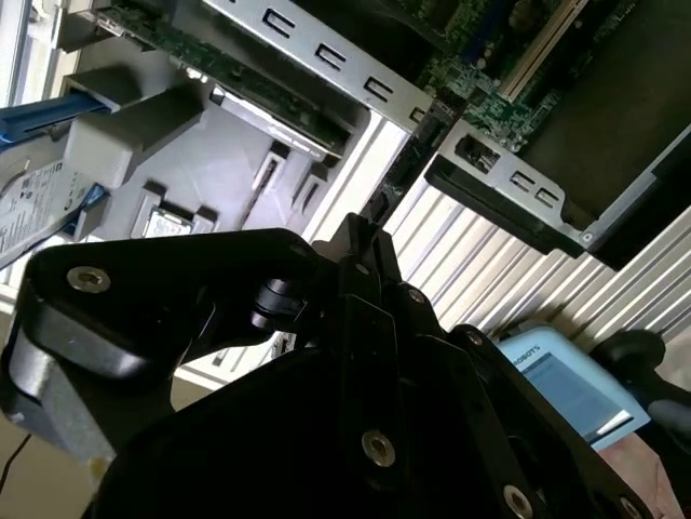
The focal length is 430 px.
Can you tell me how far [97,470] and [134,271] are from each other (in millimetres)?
33

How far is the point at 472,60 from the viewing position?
305 mm

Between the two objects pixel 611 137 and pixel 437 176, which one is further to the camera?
pixel 611 137

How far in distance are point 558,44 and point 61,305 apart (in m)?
0.343

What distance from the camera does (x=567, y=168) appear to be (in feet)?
0.932

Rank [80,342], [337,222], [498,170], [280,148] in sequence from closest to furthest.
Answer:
[80,342] < [498,170] < [280,148] < [337,222]

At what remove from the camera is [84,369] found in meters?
0.068

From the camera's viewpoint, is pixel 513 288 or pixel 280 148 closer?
pixel 280 148

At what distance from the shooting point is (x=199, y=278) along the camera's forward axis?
84 mm

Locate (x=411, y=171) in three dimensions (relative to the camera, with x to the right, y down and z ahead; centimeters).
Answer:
(2.3, -3.0, 14.7)

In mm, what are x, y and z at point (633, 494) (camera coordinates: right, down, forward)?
(56, 45, 81)

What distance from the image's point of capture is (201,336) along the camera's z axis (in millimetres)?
91

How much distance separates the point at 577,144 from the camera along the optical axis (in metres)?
0.285

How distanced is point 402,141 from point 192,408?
12.42 inches

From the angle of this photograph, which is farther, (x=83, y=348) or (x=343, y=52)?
(x=343, y=52)

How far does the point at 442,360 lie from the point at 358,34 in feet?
0.458

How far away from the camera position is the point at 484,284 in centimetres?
41.9

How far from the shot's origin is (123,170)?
214 mm

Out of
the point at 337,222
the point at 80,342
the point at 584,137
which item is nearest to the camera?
the point at 80,342

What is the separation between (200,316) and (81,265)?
0.023 meters

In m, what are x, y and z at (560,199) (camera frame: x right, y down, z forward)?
(0.098, -0.027, 0.192)

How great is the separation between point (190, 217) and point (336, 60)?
25.1 cm

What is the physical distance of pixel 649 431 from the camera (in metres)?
0.804
